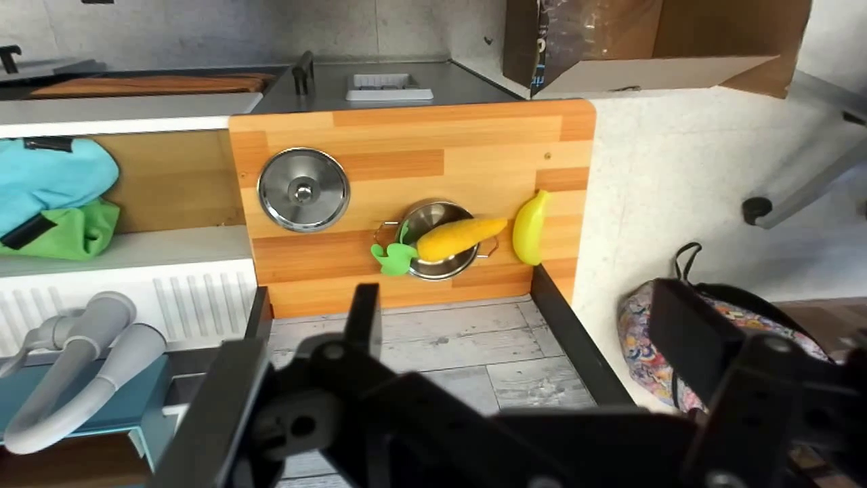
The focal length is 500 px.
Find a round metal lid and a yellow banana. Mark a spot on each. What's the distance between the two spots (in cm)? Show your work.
Round metal lid: pixel (302, 187), depth ≈ 54.1 cm
Yellow banana: pixel (531, 214), depth ≈ 58.6 cm
Gap in the image plane ≈ 25.9 cm
Depth gap = 58.6 − 54.1 = 4.5 cm
Straight-line distance = √(gap in the image plane² + depth gap²) = √(25.9² + 4.5²) = 26.3 cm
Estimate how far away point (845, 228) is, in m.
1.352
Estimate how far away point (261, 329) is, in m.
0.564
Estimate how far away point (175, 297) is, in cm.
61.1
